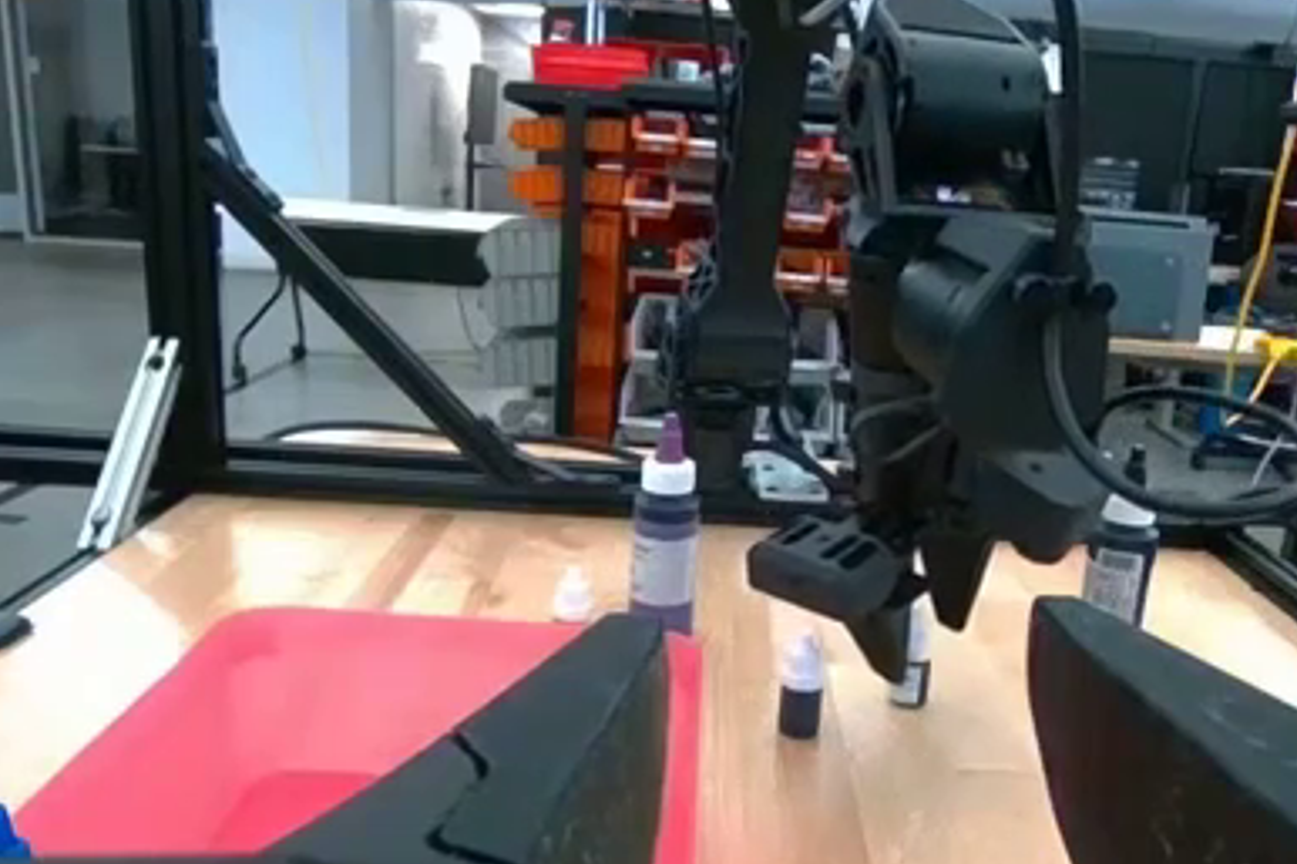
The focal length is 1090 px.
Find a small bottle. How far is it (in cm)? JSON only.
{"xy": [804, 650], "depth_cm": 50.8}
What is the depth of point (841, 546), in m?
0.44
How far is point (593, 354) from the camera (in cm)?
241.4
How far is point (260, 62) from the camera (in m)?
4.38
